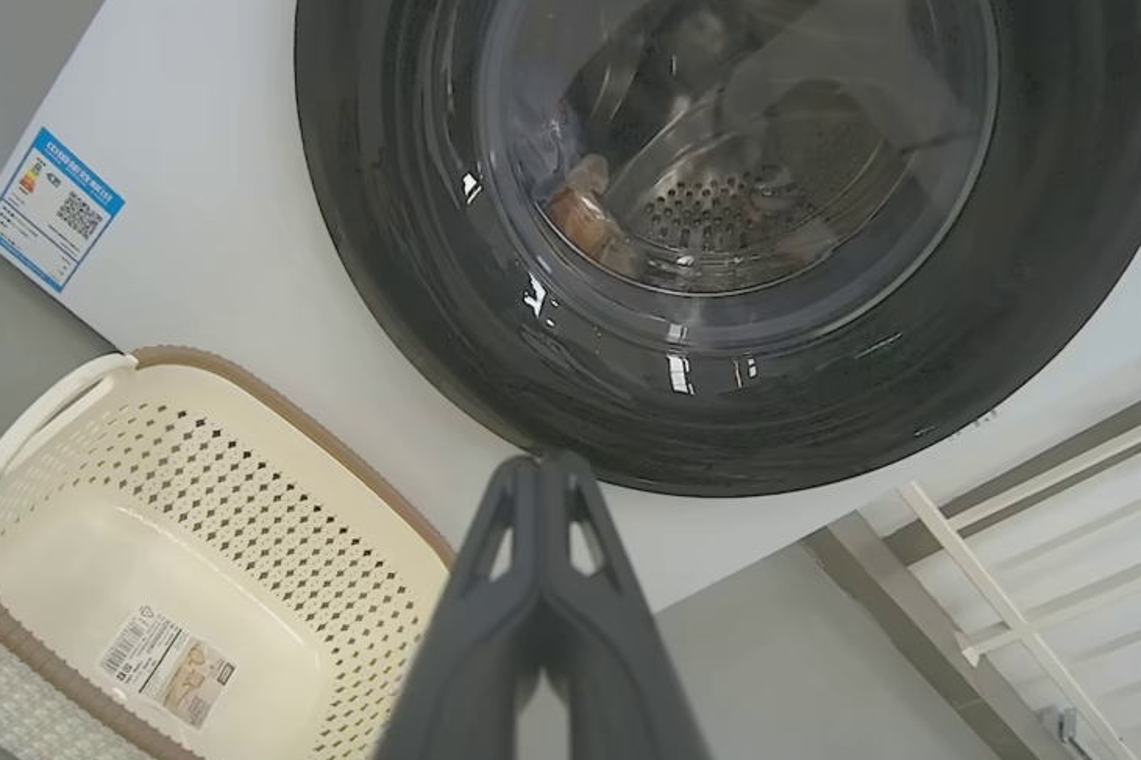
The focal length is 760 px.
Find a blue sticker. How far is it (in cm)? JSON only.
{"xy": [55, 213], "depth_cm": 48.2}
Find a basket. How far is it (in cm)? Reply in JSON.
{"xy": [186, 587], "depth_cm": 49.6}
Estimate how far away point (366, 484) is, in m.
0.508
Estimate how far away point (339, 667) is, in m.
0.525
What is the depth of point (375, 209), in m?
0.435
